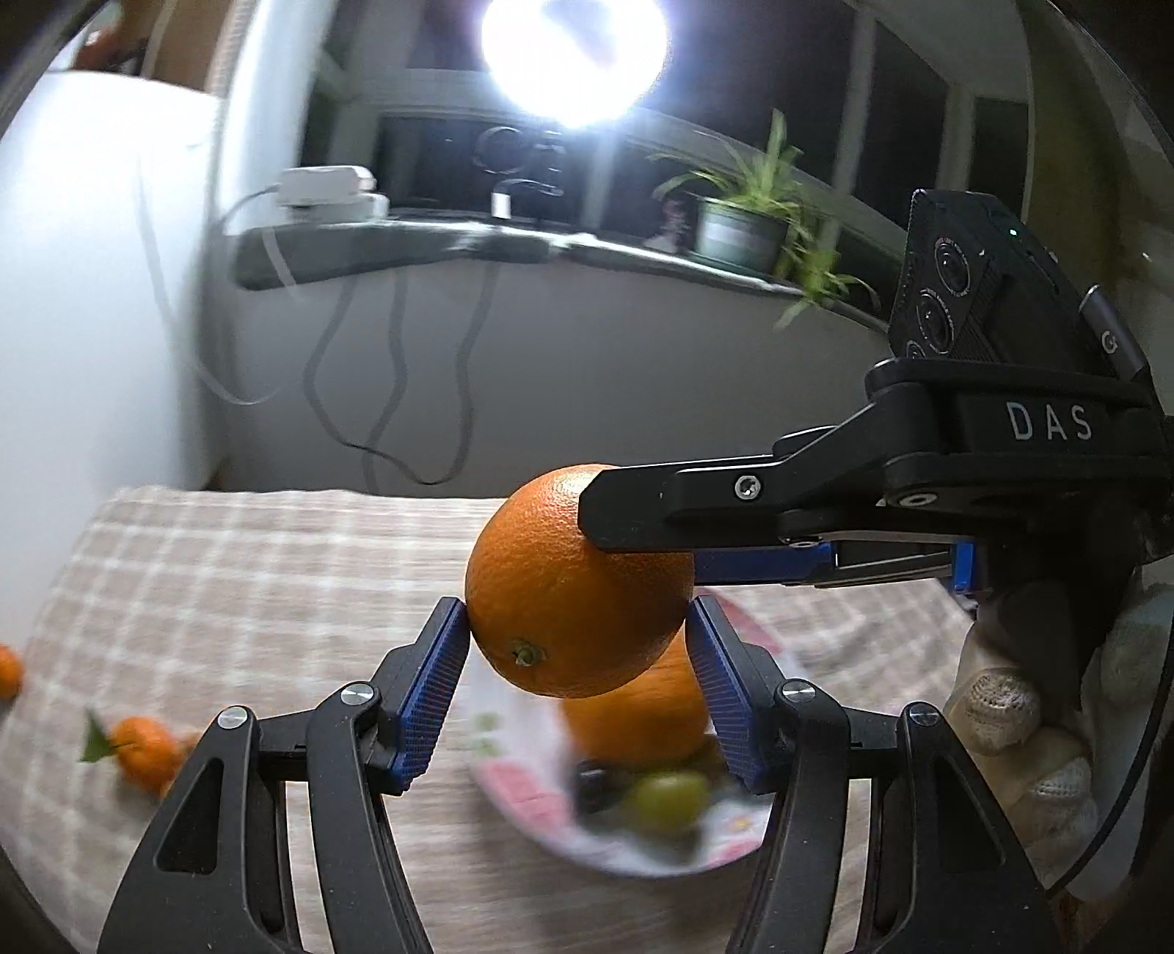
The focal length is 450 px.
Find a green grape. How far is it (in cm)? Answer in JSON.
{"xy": [666, 803], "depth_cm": 14.0}
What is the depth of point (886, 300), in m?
1.53
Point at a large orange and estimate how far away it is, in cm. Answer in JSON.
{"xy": [564, 617], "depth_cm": 10.1}
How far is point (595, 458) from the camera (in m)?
0.69
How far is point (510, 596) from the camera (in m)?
0.10
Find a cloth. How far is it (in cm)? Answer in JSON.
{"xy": [299, 574], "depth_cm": 24.9}
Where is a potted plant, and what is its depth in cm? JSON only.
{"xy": [752, 227], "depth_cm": 57.6}
